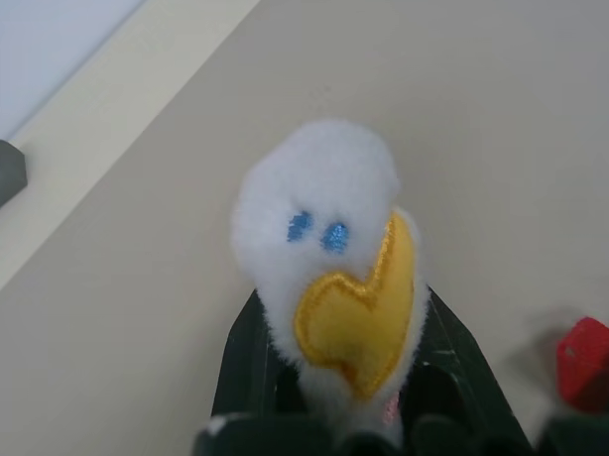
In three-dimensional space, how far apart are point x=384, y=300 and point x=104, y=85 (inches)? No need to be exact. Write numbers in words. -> Eighteen inches
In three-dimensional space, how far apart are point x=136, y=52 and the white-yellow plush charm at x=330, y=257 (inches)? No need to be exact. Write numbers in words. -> Eighteen inches
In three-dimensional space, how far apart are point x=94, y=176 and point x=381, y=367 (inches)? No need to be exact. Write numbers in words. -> Thirteen inches
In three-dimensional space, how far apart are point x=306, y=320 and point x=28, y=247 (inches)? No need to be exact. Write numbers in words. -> Thirteen inches
